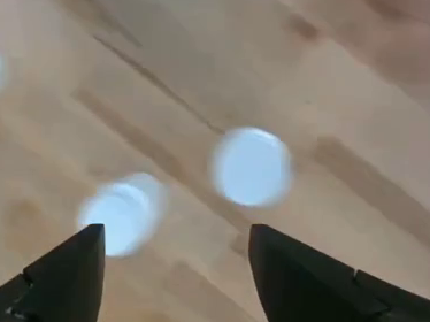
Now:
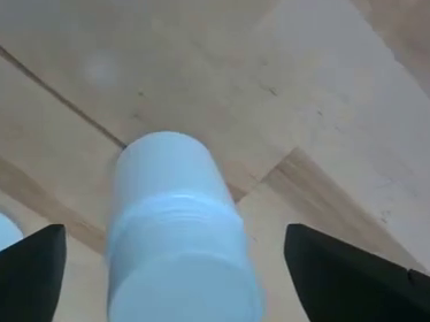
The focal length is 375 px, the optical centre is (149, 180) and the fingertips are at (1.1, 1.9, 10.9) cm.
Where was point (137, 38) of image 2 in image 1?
[230, 77]
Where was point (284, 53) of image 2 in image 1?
[310, 81]
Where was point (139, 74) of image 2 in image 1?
[231, 95]
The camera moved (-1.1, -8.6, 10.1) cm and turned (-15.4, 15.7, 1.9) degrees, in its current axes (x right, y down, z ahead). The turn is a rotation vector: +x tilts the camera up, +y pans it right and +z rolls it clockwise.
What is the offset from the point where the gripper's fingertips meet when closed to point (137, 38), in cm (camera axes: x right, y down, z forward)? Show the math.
Same point in image 1: (230, 77)
Lens distortion: small
With the camera's turn undone = (230, 77) rotated by (15.4, -15.7, -1.9) degrees = (123, -41)
Disparity in y = -41 - 38 = -79 px
Pixels from centre = -41 - 180 = -221 px
Depth = (focal length × move down - pixels from centre × move ahead) / disparity = (375 × (-8.6) - (-221) × 10.1) / (-79) = (-3225 - (-2232.1)) / (-79) = -992.9 / (-79) = 12.6 cm
Right of the camera = (x - centre x) × depth / focal length = (137 - 149) × 12.6 / 375 = -0.4 cm
Down from the camera = (y - centre y) × depth / focal length = (38 - 180) × 12.6 / 375 = -4.8 cm
From the fingertips = (right, down, depth) - fingertips = (-0.4, -4.8, 12.6) - (1.1, 1.9, 10.9) = (-1.5, -6.7, 1.7) cm
If I closed now, would that point be between the fingertips? no
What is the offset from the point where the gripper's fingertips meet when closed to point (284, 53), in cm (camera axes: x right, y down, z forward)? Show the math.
Same point in image 1: (310, 81)
Lens distortion: small
With the camera's turn undone = (310, 81) rotated by (15.4, -15.7, -1.9) degrees = (204, -29)
Disparity in y = -29 - 53 = -82 px
Pixels from centre = -29 - 180 = -209 px
Depth = (focal length × move down - pixels from centre × move ahead) / disparity = (375 × (-8.6) - (-209) × 10.1) / (-82) = (-3225 - (-2110.9)) / (-82) = -1114.1 / (-82) = 13.6 cm
Right of the camera = (x - centre x) × depth / focal length = (284 - 149) × 13.6 / 375 = 4.9 cm
Down from the camera = (y - centre y) × depth / focal length = (53 - 180) × 13.6 / 375 = -4.6 cm
From the fingertips = (right, down, depth) - fingertips = (4.9, -4.6, 13.6) - (1.1, 1.9, 10.9) = (3.8, -6.5, 2.7) cm
If I closed now, would that point be between the fingertips? no
